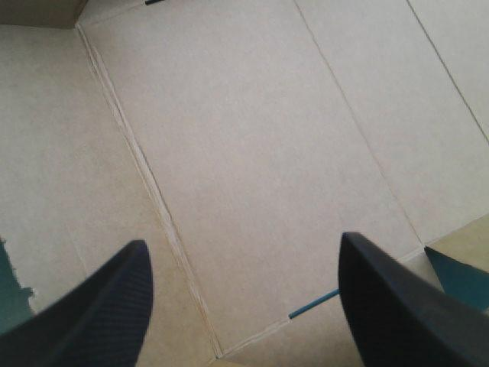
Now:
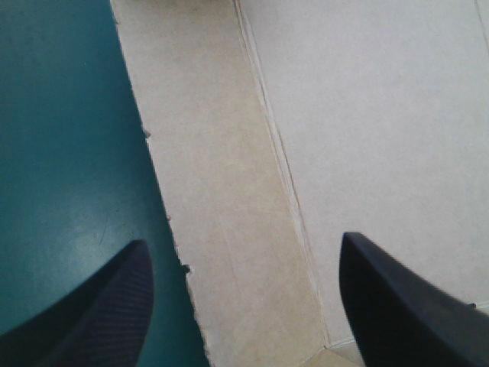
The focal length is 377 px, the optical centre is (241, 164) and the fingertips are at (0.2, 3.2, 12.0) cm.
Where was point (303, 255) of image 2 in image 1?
[181, 265]
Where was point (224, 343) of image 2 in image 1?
out of view
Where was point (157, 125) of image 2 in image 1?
out of view
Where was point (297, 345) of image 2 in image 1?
[181, 359]
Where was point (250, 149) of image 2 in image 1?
[107, 166]
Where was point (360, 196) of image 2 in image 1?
[229, 196]
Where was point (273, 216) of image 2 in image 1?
[140, 229]
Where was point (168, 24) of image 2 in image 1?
[1, 54]
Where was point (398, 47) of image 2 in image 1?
[241, 58]
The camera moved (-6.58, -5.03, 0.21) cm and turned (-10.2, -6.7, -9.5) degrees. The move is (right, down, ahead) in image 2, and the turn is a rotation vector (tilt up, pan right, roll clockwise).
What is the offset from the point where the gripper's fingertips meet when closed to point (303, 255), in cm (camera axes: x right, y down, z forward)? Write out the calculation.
Match in image 1: (181, 265)
Lens distortion: small
Without the rotation = (181, 265) rotated by (10.2, 6.7, 9.5) degrees = (217, 188)
Shift in x = 217 - 303 = -86 px
Pixels from centre = 217 - 241 = -24 px
Depth = (focal length · move right - pixels from centre · move ahead) / shift = (377 · (-6.58) - (-24) · 0.21) / (-86) = (-2480.66 - (-5.04)) / (-86) = -2475.62 / (-86) = 28.8 cm
Right of the camera = (x - centre x) · depth / focal length = (303 - 241) · 28.8 / 377 = 4.7 cm
Down from the camera = (y - centre y) · depth / focal length = (255 - 164) · 28.8 / 377 = 7.0 cm
Offset = (right, down, depth) - fingertips = (4.7, 7.0, 28.8) - (0.2, 3.2, 12.0) = (4.5, 3.8, 16.8) cm
Would the fingertips close on that exact spot? no
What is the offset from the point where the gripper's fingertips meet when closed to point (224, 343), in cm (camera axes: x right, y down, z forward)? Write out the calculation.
Match in image 1: out of view, so can't triangulate
Depth by eye ≈ 23.3 cm
Right of the camera = (x - centre x) · depth / focal length = (224 - 241) · 23.3 / 377 = -1.1 cm
Down from the camera = (y - centre y) · depth / focal length = (343 - 164) · 23.3 / 377 = 11.1 cm
Offset = (right, down, depth) - fingertips = (-1.1, 11.1, 23.3) - (0.2, 3.2, 12.0) = (-1.3, 7.9, 11.3) cm
Would the fingertips close on that exact spot? no
